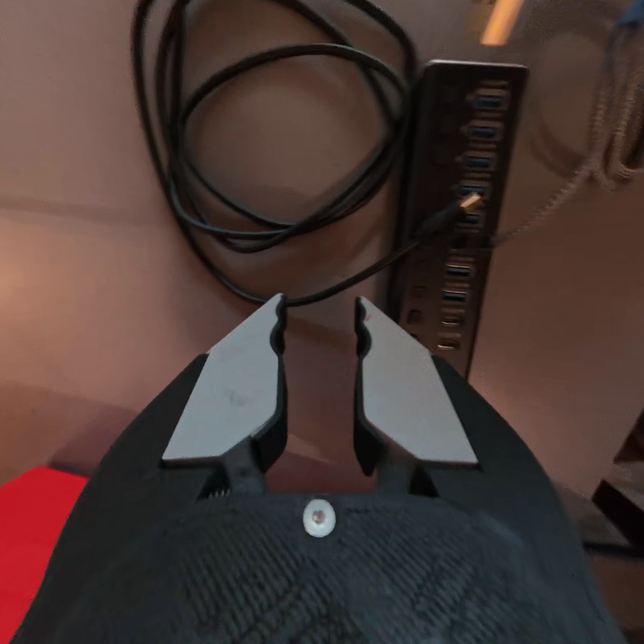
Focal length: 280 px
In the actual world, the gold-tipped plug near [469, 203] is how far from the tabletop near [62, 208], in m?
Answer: The distance is about 0.240 m.
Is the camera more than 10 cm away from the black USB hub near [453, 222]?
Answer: yes
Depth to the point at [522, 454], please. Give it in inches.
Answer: I'd say 2.5 in.
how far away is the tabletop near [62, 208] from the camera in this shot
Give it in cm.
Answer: Depth: 17.6 cm.
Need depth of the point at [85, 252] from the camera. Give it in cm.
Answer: Its depth is about 18.1 cm.
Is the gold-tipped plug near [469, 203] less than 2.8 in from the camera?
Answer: no
